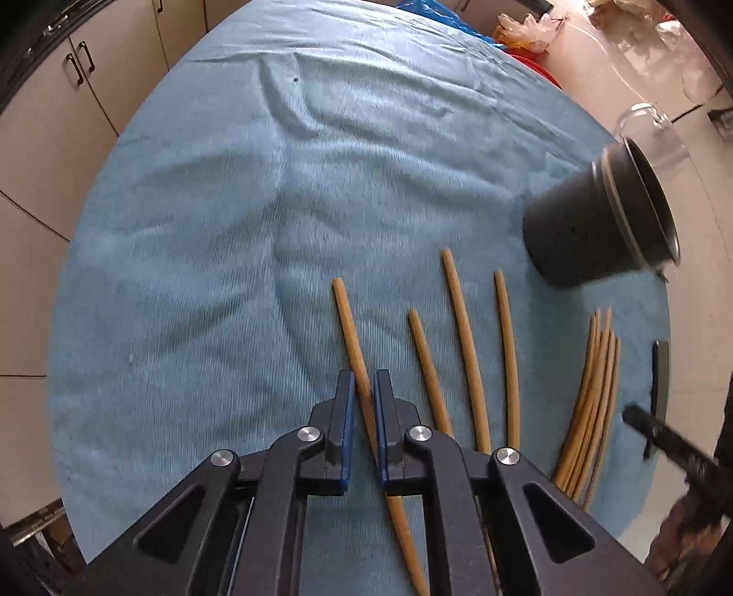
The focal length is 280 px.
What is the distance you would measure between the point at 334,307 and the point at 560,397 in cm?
17.0

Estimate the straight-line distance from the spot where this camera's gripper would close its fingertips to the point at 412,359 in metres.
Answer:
0.026

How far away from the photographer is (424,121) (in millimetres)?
171

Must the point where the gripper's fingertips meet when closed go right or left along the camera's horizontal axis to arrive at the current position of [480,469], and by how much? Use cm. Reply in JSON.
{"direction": "right", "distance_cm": 3.3}

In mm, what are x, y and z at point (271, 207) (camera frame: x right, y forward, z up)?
(-48, 133, 50)

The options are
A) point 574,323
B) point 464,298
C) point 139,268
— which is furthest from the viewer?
point 574,323

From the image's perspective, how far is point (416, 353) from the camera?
0.138 meters

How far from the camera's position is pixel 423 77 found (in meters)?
0.184

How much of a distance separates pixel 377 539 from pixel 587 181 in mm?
233

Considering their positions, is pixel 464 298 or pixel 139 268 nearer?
pixel 139 268

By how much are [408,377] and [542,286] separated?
11.9cm

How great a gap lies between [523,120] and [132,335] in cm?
36.3

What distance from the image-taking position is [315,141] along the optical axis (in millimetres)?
147

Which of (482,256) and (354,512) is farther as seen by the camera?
(482,256)

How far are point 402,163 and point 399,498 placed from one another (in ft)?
0.623

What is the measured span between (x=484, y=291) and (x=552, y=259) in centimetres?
5.8

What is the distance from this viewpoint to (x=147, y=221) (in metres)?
0.114

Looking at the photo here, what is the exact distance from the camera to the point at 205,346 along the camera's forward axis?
114 millimetres

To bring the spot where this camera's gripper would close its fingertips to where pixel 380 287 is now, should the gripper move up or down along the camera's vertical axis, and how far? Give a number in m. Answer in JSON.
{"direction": "up", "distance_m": 0.044}

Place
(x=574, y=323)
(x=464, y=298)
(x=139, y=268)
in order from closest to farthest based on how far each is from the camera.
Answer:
(x=139, y=268) → (x=464, y=298) → (x=574, y=323)

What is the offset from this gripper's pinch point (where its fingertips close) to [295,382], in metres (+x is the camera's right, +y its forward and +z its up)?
(-0.031, -0.009, 0.000)

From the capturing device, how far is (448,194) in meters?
0.160

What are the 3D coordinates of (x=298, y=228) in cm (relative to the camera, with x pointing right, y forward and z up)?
(-3.3, 13.4, 3.9)

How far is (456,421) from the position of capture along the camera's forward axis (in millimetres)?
137

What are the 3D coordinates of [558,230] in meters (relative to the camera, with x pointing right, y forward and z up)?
(0.121, 0.141, 0.047)

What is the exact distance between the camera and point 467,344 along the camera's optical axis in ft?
0.465
